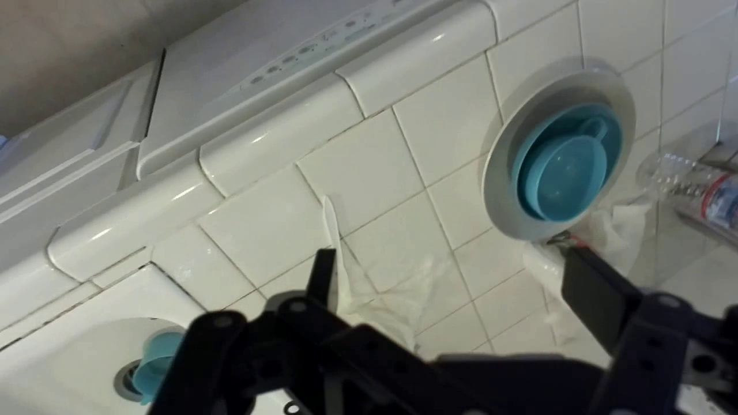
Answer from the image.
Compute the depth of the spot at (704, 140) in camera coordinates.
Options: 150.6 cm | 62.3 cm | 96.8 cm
62.3 cm
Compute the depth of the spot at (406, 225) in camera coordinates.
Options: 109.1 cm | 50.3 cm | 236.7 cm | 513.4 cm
50.3 cm
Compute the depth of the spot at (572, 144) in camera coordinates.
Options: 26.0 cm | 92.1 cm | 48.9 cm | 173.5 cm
48.9 cm
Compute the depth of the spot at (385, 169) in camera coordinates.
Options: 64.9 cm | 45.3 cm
45.3 cm
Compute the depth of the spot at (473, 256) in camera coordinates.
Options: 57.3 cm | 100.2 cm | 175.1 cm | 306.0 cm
57.3 cm
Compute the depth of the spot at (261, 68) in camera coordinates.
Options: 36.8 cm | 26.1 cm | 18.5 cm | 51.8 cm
51.8 cm
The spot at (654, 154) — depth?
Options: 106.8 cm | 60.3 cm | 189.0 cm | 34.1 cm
60.3 cm
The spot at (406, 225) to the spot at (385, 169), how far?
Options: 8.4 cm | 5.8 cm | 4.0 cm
8.4 cm
